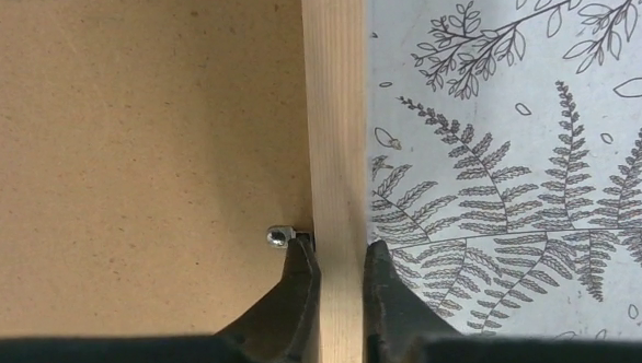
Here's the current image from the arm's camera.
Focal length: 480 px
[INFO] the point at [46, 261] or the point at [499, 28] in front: the point at [499, 28]
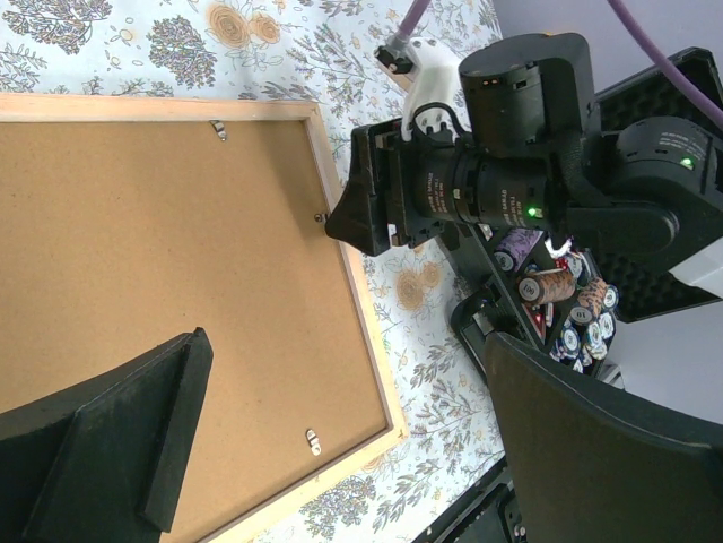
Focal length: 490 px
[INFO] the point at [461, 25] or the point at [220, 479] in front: the point at [220, 479]
